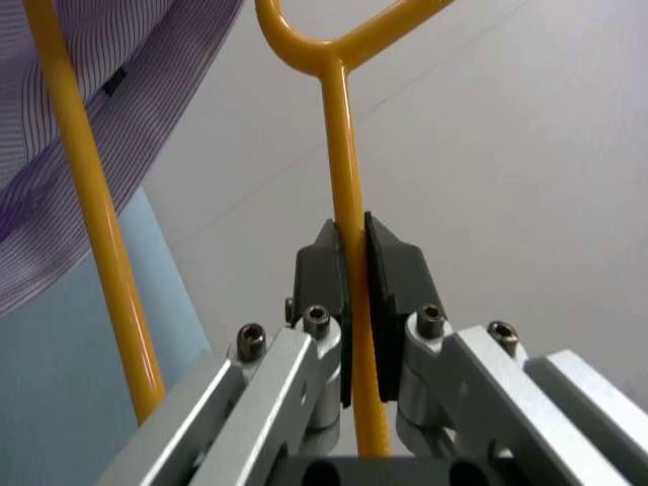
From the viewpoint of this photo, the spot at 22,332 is 43.2 cm away.
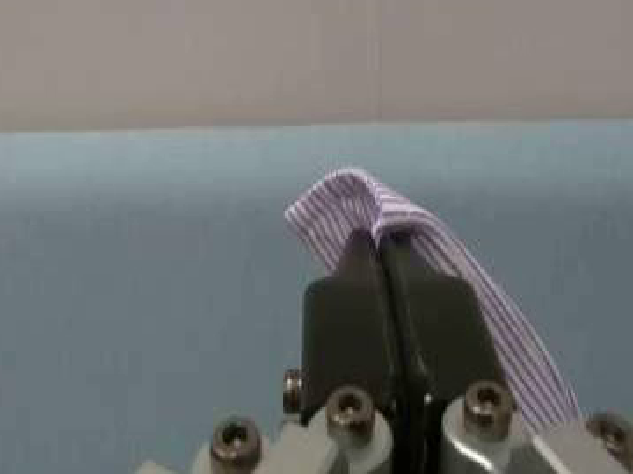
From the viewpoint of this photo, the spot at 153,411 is 60.2 cm away.
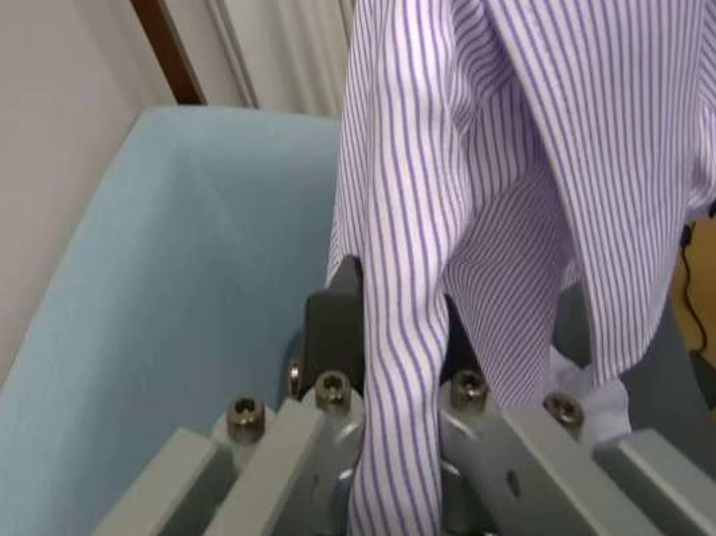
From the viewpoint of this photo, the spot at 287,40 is 109.0 cm away.
